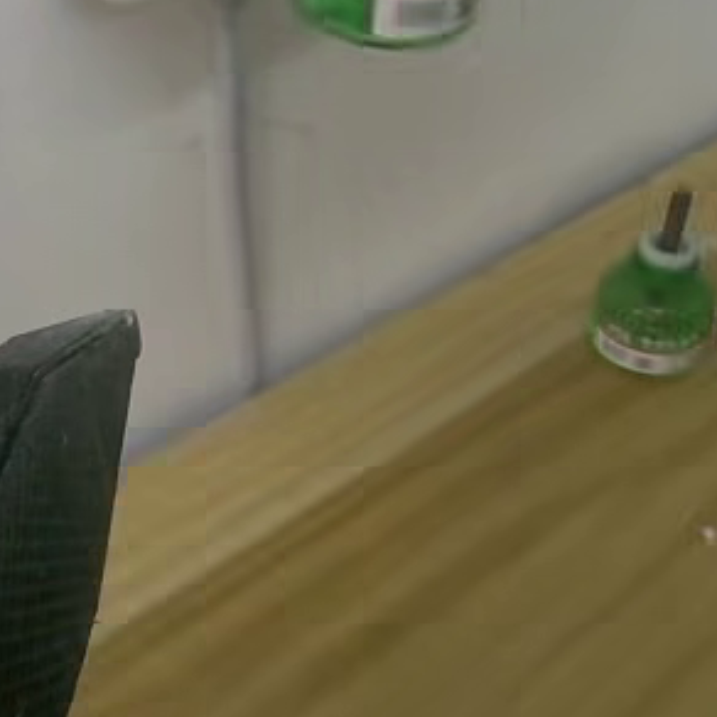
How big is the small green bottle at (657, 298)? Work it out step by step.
Actual size ≈ 6.9 cm
Endpoints: (638, 374), (684, 191)
Apparent size = sqrt((684 - 638)^2 + (374 - 191)^2) = 189 px
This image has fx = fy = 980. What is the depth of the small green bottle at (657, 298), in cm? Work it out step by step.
Depth = focal length * actual size / apparent size = 980 * 6.9 / 189 = 35.8 cm
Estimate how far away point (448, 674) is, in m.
0.276
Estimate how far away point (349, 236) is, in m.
0.376
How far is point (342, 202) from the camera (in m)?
0.363
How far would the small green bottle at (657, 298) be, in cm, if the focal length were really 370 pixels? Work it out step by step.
Depth = focal length * actual size / apparent size = 370 * 6.9 / 189 = 13.5 cm
